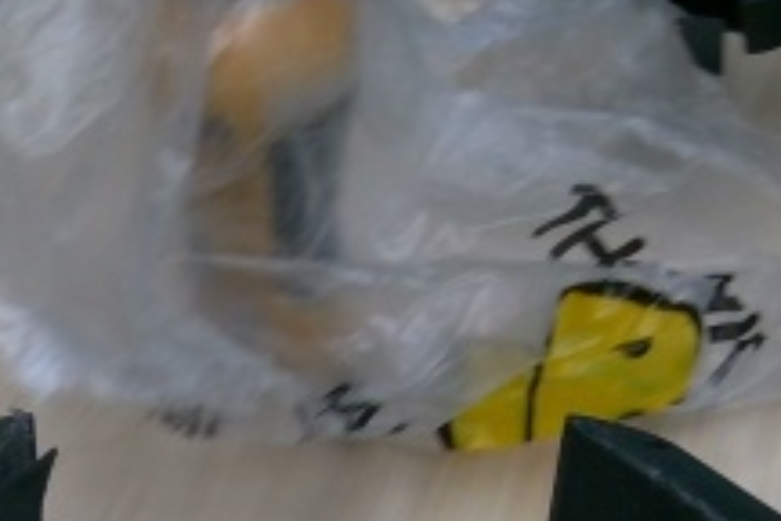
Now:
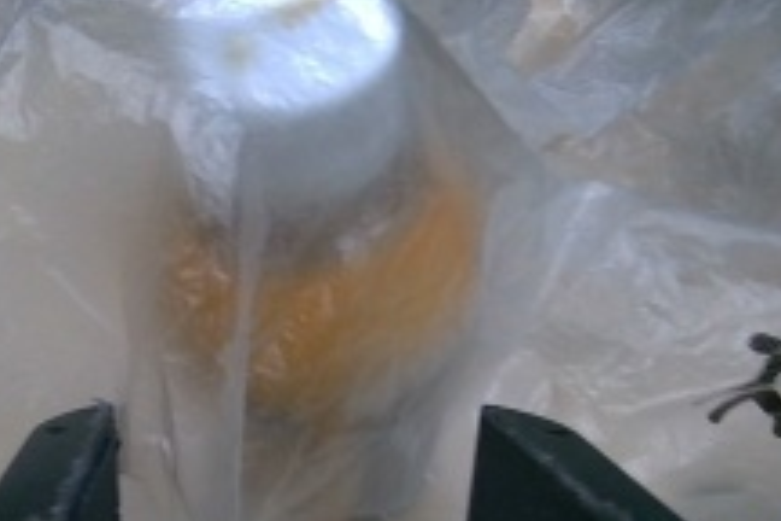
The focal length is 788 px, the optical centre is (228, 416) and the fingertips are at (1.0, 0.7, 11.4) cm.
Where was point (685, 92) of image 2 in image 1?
[556, 56]
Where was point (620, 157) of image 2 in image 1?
[501, 89]
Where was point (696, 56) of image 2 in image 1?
[563, 27]
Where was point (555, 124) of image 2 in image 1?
[445, 45]
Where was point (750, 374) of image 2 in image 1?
[567, 208]
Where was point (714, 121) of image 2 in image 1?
[576, 83]
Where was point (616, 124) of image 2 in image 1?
[504, 62]
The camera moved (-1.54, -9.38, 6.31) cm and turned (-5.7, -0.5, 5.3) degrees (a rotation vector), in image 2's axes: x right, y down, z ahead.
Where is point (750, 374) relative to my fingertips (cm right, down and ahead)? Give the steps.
Match in image 1: (567, 208)
Lens distortion: small
Without the rotation = (567, 208) rotated by (5.7, 0.5, -5.3) degrees = (562, 88)
Disparity in y = 88 - 374 = -286 px
Pixels from centre = 88 - 416 = -328 px
Depth = (focal length * move down - pixels from centre * move ahead) / disparity = (788 * (-9.38) - (-328) * 6.31) / (-286) = (-7391.44 - (-2069.68)) / (-286) = -5321.76 / (-286) = 18.6 cm
Right of the camera ~ 12.5 cm
Down from the camera ~ -1.0 cm
Offset = (right, down, depth) - fingertips = (12.5, -1.0, 18.6) - (1.0, 0.7, 11.4) = (11.5, -1.7, 7.2) cm
Is that point where the fingertips would close? no
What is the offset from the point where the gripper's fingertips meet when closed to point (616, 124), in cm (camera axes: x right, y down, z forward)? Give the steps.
Match in image 1: (504, 62)
Lens distortion: small
Without the rotation = (504, 62) rotated by (5.7, 0.5, -5.3) degrees = (487, -64)
Disparity in y = -64 - 124 = -188 px
Pixels from centre = -64 - 416 = -480 px
Depth = (focal length * move down - pixels from centre * move ahead) / disparity = (788 * (-9.38) - (-480) * 6.31) / (-188) = (-7391.44 - (-3028.8)) / (-188) = -4362.64 / (-188) = 23.2 cm
Right of the camera = (x - centre x) * depth / focal length = (616 - 228) * 23.2 / 788 = 11.4 cm
Down from the camera = (y - centre y) * depth / focal length = (124 - 416) * 23.2 / 788 = -8.6 cm
Offset = (right, down, depth) - fingertips = (11.4, -8.6, 23.2) - (1.0, 0.7, 11.4) = (10.4, -9.3, 11.8) cm
Is that point where the fingertips would close? no
